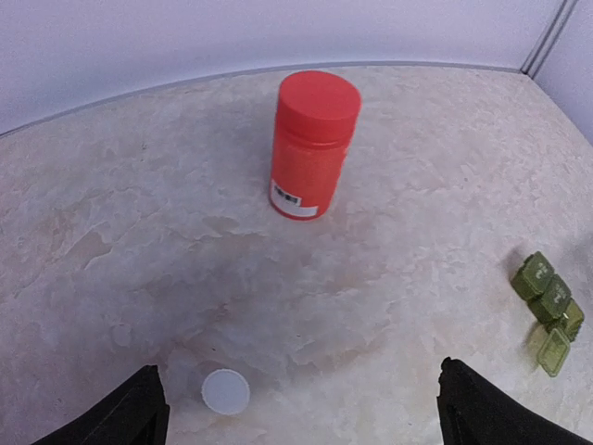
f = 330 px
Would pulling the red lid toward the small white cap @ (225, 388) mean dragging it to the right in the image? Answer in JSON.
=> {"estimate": "no"}
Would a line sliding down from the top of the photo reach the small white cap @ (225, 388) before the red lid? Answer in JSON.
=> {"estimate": "no"}
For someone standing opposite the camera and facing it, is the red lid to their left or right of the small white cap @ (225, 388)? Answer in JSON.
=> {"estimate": "left"}
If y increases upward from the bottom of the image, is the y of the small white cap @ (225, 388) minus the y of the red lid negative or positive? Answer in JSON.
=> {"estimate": "negative"}
